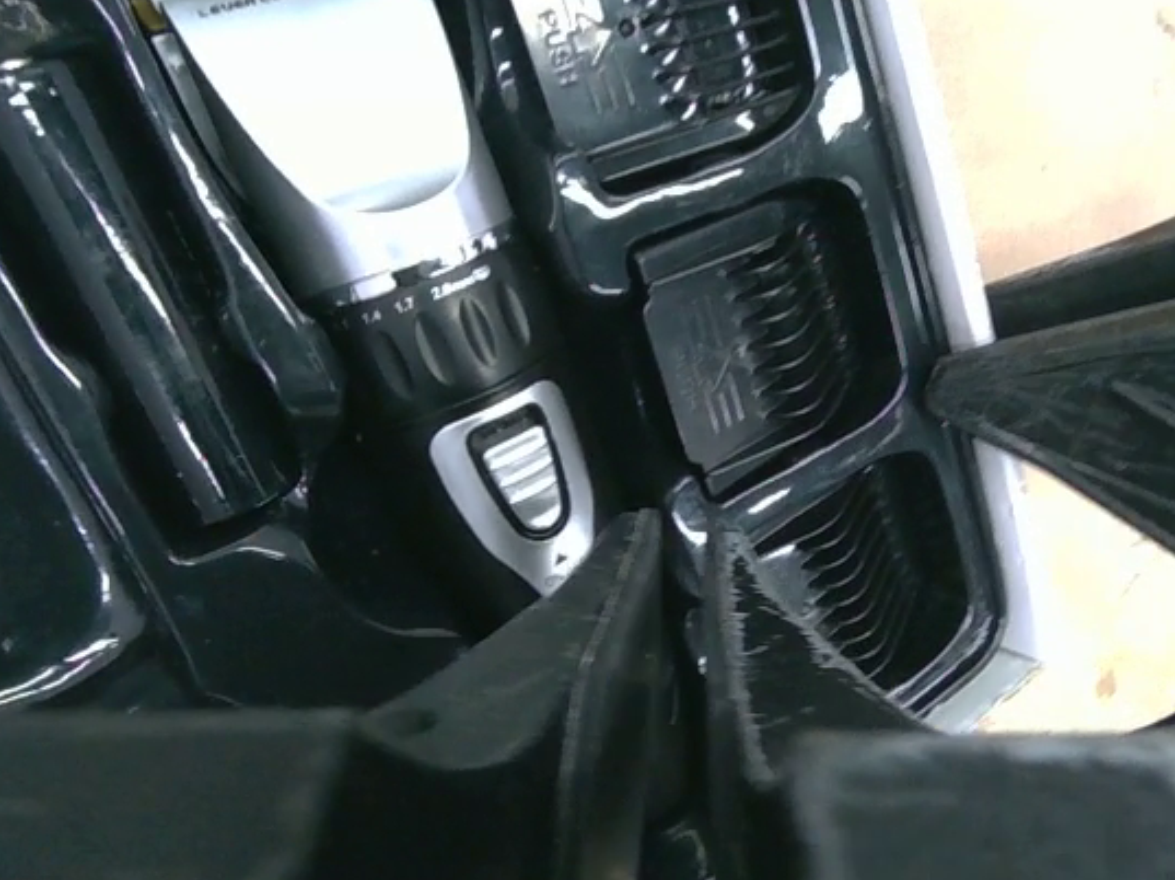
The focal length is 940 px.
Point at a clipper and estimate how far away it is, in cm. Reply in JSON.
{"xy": [287, 12], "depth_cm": 13.8}
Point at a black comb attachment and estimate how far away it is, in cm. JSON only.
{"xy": [861, 561], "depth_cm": 20.3}
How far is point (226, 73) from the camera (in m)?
0.135
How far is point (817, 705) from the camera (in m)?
0.076
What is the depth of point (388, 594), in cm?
16.1
